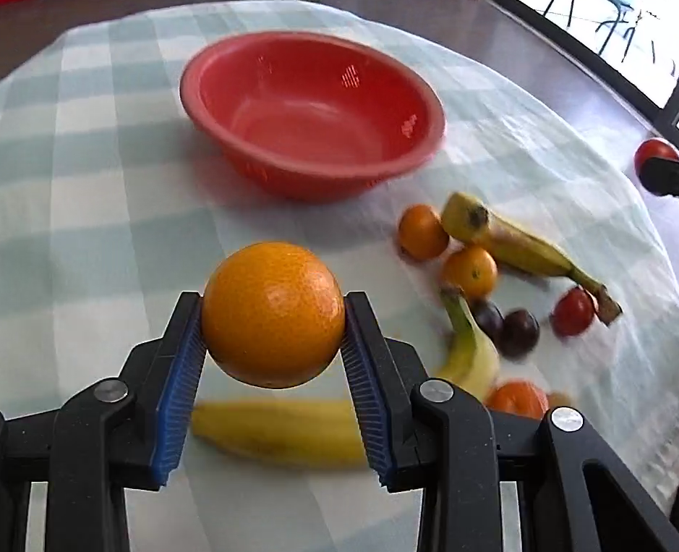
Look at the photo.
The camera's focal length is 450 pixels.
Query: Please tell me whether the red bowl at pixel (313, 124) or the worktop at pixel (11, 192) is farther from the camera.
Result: the red bowl
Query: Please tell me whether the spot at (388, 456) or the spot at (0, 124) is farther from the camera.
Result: the spot at (0, 124)
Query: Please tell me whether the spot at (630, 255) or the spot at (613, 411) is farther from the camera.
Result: the spot at (630, 255)
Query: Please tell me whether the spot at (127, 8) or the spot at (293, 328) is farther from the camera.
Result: the spot at (127, 8)
